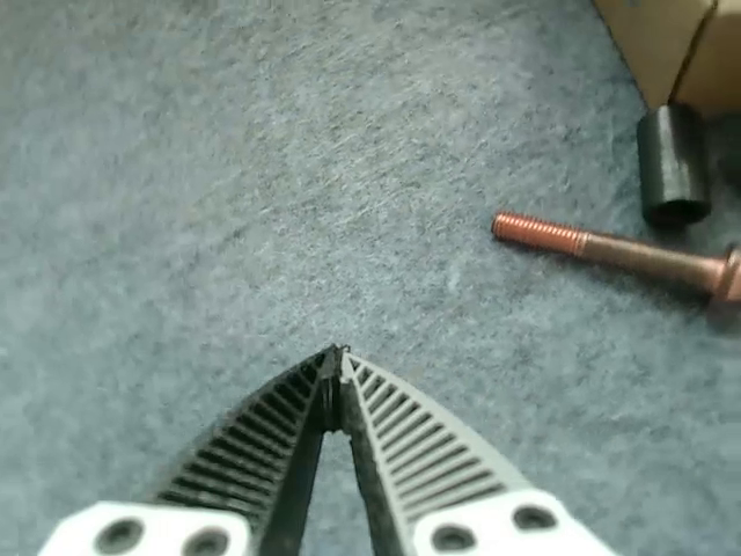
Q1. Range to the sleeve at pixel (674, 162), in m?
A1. From where the picture was taken, the sleeve at pixel (674, 162) is about 0.155 m away.

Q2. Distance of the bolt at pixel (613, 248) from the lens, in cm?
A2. The camera is separated from the bolt at pixel (613, 248) by 15.5 cm.

